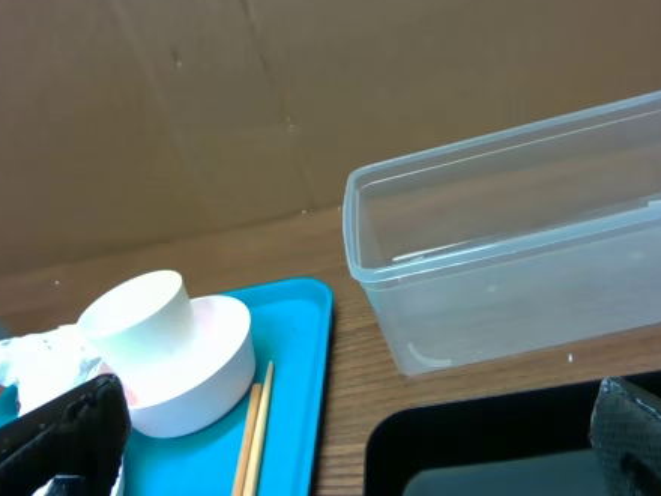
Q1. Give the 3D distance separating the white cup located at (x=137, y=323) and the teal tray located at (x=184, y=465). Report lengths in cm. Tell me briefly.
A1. About 10.0 cm apart.

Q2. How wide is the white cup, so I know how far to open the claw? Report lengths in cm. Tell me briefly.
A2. 7.1 cm, roughly.

